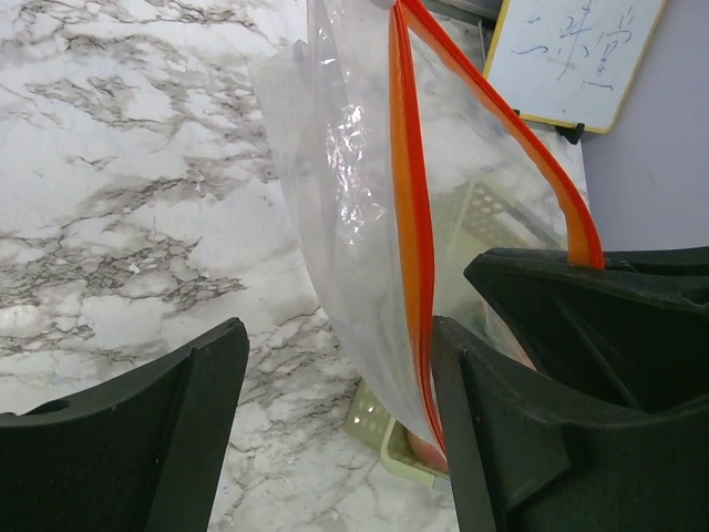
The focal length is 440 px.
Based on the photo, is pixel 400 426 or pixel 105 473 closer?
pixel 105 473

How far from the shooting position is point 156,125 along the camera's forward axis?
0.363 meters

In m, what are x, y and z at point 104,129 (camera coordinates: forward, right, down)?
(0.342, -0.202, -0.114)

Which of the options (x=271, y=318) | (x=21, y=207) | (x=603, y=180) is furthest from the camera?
(x=603, y=180)

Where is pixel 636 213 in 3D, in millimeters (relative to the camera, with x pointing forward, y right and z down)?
(662, 428, -90)

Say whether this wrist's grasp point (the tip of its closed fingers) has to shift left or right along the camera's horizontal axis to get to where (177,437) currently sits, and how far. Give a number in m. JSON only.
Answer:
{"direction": "left", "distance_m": 0.030}

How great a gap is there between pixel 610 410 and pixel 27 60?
1.385 feet

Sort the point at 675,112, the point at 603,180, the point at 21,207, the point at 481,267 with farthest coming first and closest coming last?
the point at 603,180, the point at 675,112, the point at 21,207, the point at 481,267

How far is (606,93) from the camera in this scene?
2.082 ft

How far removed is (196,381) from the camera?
0.100 m

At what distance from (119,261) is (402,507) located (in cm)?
36.4

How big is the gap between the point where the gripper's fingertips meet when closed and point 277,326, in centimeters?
26.2

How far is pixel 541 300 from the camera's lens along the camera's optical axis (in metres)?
0.161

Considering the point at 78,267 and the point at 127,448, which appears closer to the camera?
the point at 127,448

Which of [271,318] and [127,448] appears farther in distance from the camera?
[271,318]

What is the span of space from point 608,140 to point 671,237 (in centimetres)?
18.2

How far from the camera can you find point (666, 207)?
628mm

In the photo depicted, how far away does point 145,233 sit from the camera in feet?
1.151

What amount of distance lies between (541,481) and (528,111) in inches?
23.59

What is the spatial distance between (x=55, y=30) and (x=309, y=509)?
1.484ft

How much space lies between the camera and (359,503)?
0.426m

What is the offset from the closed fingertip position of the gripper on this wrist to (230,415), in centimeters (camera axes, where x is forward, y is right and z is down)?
(-2.2, -3.0, 2.4)

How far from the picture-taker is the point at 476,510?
95mm

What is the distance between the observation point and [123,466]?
0.228 feet

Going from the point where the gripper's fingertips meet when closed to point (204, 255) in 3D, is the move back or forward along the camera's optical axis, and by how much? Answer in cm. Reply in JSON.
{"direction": "forward", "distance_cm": 22.4}

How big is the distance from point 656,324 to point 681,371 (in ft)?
0.058

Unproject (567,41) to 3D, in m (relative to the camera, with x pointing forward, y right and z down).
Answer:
(0.552, 0.269, -0.296)
